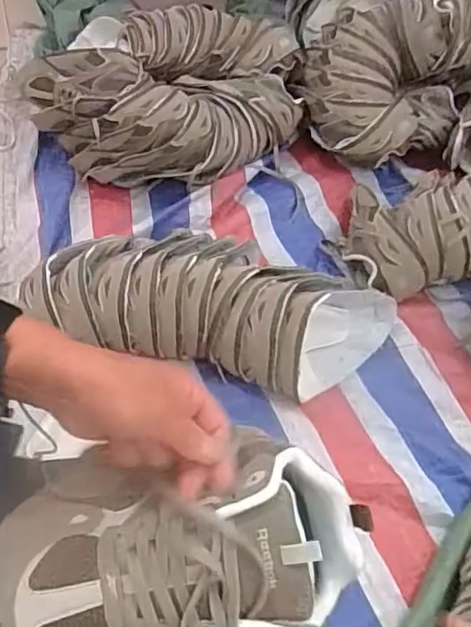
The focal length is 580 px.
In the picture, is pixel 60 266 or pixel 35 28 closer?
pixel 60 266

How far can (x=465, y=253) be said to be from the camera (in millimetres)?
996

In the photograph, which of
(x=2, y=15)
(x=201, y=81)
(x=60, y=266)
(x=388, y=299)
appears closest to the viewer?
(x=60, y=266)

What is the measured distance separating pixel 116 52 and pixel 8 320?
77.7 centimetres

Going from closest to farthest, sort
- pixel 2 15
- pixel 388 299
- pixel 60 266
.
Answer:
pixel 60 266, pixel 388 299, pixel 2 15

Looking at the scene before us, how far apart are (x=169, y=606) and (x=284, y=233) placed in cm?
77.3

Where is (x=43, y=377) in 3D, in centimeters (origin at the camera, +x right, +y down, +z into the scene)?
(-11.6, 3.8, 34.6)

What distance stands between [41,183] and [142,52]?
1.041 ft

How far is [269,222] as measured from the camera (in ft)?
3.457

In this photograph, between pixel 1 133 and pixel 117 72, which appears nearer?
pixel 117 72

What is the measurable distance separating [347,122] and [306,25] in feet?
1.352

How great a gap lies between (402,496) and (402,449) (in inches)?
2.35

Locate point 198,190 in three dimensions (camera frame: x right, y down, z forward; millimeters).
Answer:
(-70, -229, 1053)

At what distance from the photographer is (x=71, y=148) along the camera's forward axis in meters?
1.074

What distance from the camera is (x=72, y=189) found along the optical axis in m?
1.045

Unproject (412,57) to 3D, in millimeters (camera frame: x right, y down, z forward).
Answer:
(343, -504, 1132)

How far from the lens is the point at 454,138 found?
111.4 centimetres

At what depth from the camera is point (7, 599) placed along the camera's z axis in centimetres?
35.7

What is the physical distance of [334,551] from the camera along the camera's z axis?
437 mm

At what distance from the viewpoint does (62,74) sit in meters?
0.979

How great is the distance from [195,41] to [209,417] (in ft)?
3.051

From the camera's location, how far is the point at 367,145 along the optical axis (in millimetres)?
1072

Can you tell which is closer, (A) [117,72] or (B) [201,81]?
(A) [117,72]
